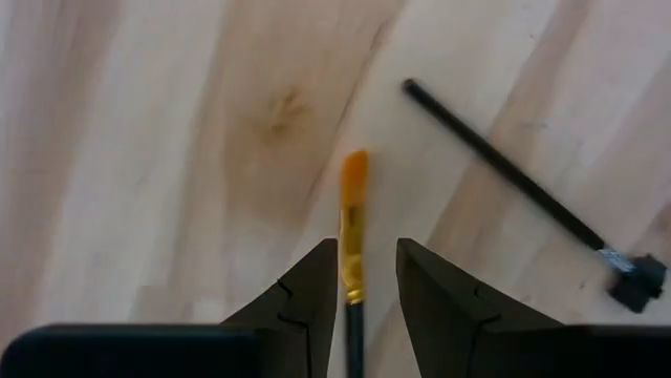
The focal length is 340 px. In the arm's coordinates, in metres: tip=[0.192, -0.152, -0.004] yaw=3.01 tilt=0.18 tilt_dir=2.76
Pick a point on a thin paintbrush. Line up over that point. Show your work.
Thin paintbrush: at (354, 167)
Going straight down, the gripper lands at: (363, 237)
Error right in the picture ≈ -0.002 m
Error up in the picture ≈ 0.025 m
Picture right, in the arm's axes = (cos(yaw), sin(yaw)) = (cos(3.01), sin(3.01)) = (-0.991, 0.131)
Picture up, in the arm's axes = (-sin(yaw), cos(yaw)) = (-0.131, -0.991)
Move = error right * picture right + error up * picture up = -0.002 * (-0.991, 0.131) + 0.025 * (-0.131, -0.991) = (-0.001, -0.025) m
New position = tip + move = (0.192, -0.152) + (-0.001, -0.025) = (0.191, -0.177) m
Length of the move = sqrt((-0.001)^2 + (-0.025)^2) = 0.025 m
Lined up already (within 0.02 m)? 0.025 >= 0.02, so no
